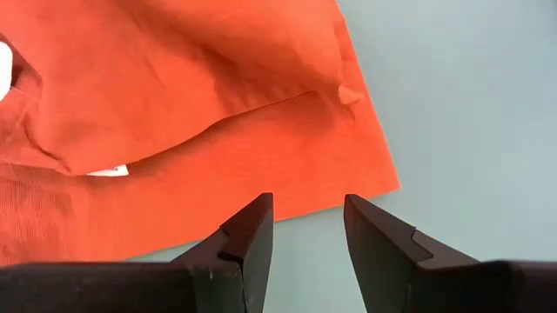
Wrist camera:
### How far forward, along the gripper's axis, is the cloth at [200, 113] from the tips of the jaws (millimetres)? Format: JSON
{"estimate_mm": 81}

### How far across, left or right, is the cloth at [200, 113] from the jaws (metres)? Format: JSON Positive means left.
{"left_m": 0.062}

